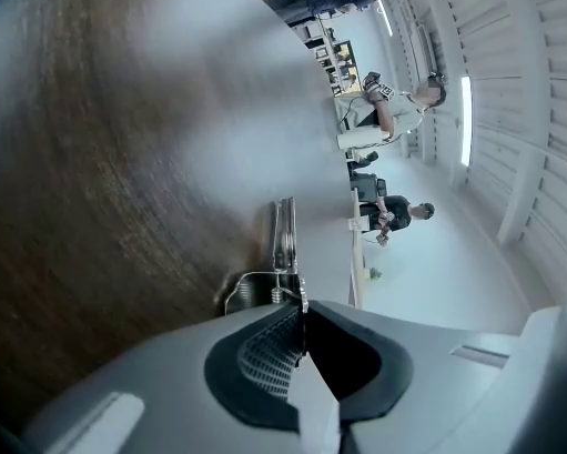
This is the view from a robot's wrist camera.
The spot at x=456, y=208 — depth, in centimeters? 209.7 cm
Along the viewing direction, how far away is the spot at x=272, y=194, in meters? 0.169 m
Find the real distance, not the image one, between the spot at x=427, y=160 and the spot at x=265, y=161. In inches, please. 232.6 in
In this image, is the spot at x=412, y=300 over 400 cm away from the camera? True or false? false
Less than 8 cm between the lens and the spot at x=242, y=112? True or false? false
